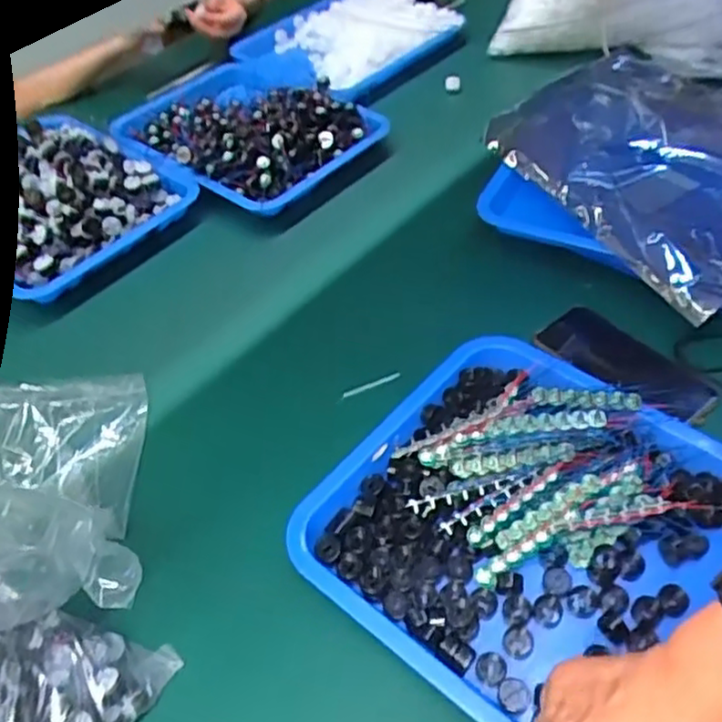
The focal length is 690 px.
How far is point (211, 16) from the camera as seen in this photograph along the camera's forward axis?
950 mm

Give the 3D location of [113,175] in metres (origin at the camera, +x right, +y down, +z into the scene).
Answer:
(-0.294, -0.220, 0.824)

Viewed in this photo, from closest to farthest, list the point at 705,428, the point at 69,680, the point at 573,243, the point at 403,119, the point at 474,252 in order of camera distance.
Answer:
the point at 69,680
the point at 705,428
the point at 573,243
the point at 474,252
the point at 403,119

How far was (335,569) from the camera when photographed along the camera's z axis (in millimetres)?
531

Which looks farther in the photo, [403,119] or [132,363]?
[403,119]

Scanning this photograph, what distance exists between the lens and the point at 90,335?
78.8 centimetres

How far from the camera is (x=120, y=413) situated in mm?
654

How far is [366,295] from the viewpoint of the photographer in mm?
752

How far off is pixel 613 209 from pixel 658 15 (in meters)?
0.407

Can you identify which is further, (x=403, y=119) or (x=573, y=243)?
(x=403, y=119)

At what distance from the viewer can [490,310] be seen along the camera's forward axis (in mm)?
750

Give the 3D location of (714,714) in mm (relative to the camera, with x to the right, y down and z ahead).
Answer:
(167, 167, 327)

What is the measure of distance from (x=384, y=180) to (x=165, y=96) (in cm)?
31.3

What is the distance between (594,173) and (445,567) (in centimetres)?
45.1

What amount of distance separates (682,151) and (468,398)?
0.342 m

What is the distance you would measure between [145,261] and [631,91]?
573 mm

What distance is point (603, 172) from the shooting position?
738 millimetres

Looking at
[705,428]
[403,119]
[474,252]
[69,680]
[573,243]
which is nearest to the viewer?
[69,680]

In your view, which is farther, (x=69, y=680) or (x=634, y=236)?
(x=634, y=236)

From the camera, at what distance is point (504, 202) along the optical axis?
0.723 metres

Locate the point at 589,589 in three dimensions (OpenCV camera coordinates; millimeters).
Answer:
(171, 171, 519)

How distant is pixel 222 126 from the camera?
87.8cm

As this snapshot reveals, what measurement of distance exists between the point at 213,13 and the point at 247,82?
0.111m
